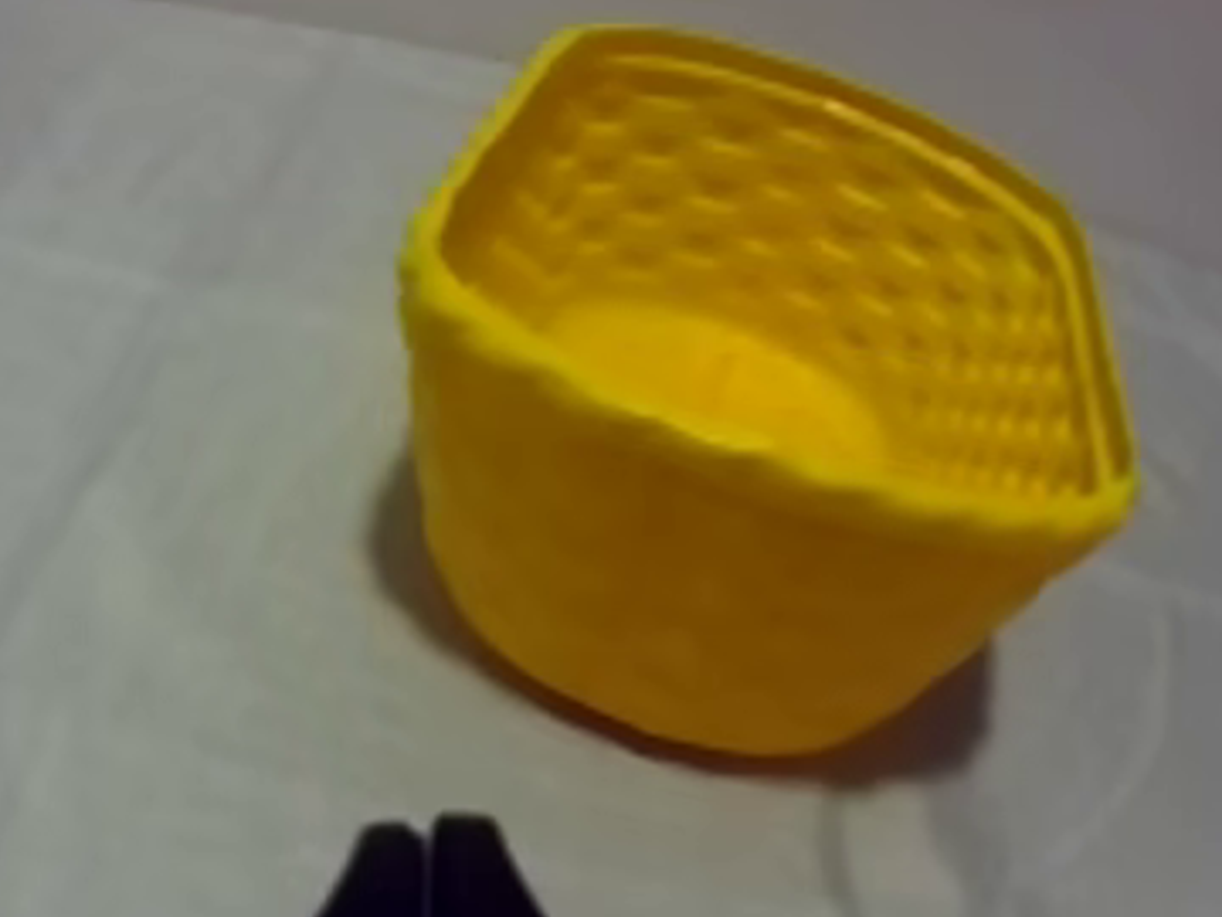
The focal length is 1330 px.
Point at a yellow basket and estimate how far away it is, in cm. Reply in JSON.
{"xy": [779, 453], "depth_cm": 25.7}
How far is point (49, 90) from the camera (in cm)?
53.0
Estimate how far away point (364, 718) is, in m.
0.33
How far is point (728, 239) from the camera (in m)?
0.45
